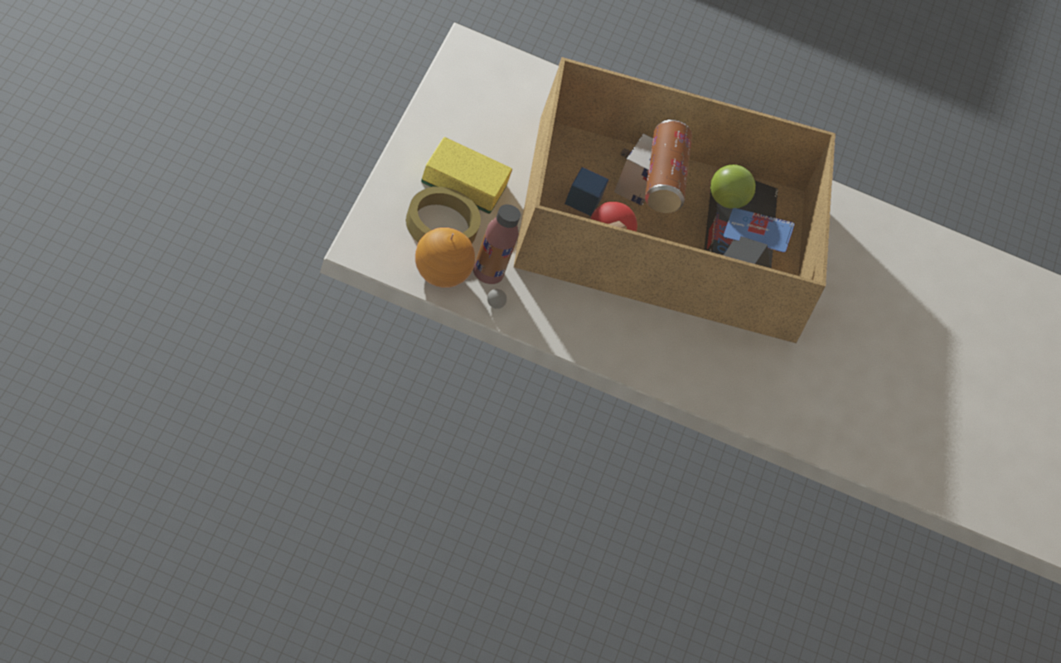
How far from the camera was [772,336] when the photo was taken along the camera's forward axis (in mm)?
3387

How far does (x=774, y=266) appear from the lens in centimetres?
347.2

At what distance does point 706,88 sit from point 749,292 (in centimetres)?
156.5

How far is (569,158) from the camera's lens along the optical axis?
350.9cm

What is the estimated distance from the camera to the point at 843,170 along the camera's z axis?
4782mm

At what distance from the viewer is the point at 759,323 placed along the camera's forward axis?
3371 mm

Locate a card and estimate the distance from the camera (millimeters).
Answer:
[759, 229], 3379 millimeters

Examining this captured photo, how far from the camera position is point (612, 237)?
328.6cm

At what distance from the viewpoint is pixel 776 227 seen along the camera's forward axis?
11.094 ft

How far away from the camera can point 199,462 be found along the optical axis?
3.955 metres

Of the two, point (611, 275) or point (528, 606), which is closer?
point (611, 275)

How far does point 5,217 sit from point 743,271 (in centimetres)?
146.2

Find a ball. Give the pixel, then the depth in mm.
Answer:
[496,298], 3274 mm

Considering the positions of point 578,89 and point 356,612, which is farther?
point 356,612

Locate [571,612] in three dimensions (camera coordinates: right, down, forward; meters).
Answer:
(0.065, 0.445, 3.947)

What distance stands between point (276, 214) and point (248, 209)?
0.163ft

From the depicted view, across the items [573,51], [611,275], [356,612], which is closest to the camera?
[611,275]

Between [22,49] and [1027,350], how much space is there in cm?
193.5

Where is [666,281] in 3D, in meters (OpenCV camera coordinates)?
(0.181, -0.067, 3.334)
